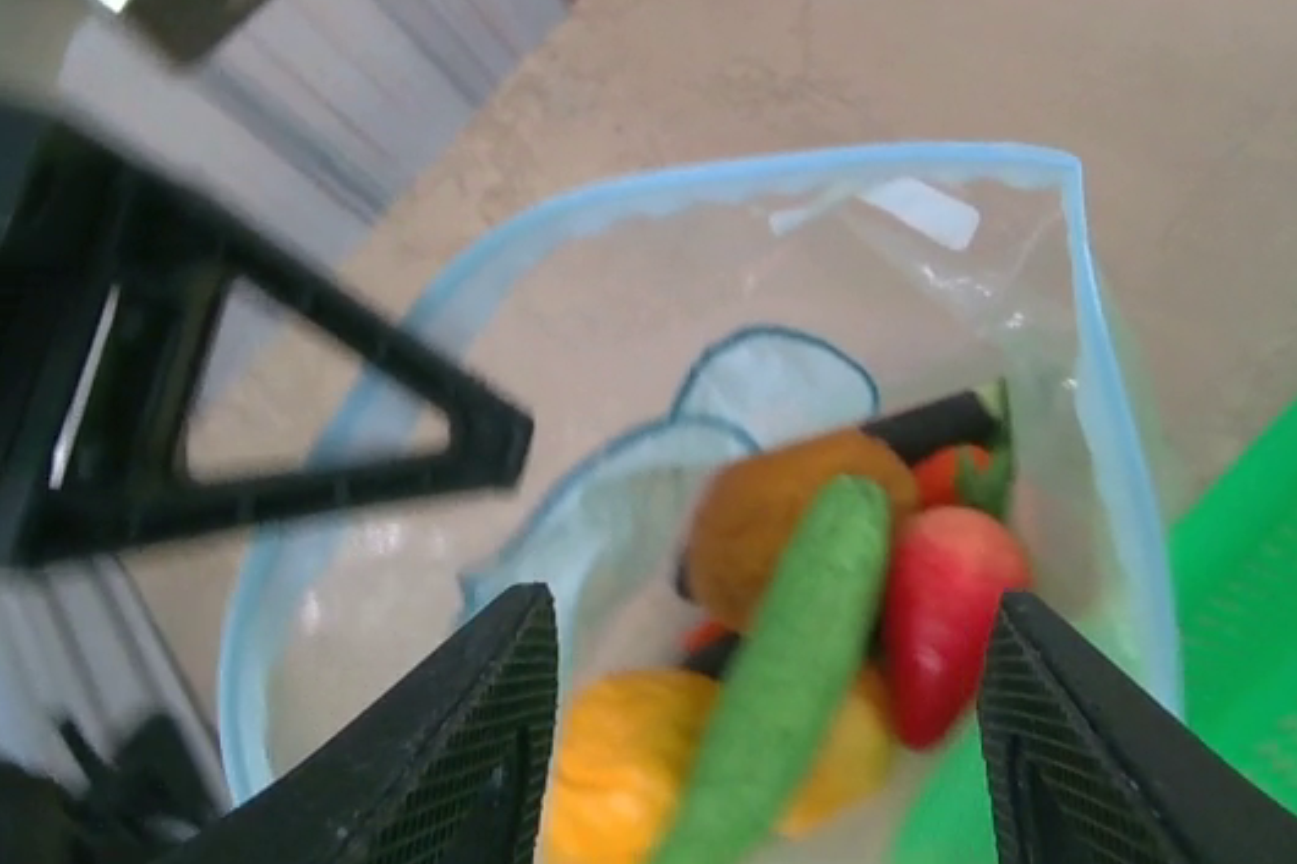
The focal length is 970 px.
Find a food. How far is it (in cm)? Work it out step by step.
Location: (955, 556)
Endpoints: (893, 701), (986, 515)
Apparent size = √((986 - 893)² + (701 - 515)²) = 208 px
Physical size ≈ 6.6 cm
Distance from the camera = focal length · physical size / apparent size = 970 · 6.6 / 208 = 30.8 cm
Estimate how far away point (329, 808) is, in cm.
6.3
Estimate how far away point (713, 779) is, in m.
0.287
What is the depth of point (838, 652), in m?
0.293
